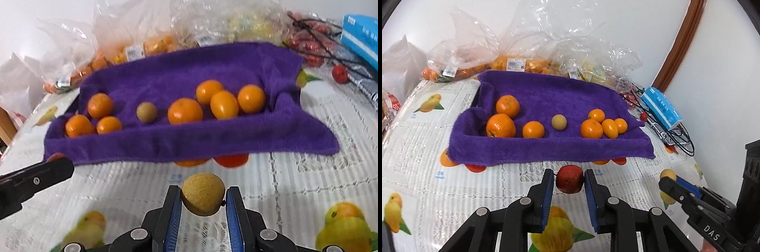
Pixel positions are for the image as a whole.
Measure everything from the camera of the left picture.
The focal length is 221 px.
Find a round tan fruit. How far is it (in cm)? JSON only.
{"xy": [202, 193], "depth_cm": 10.8}
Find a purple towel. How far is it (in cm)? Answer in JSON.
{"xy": [192, 143], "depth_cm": 22.5}
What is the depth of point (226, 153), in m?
0.23
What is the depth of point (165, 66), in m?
0.38
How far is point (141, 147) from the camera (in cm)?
23.5
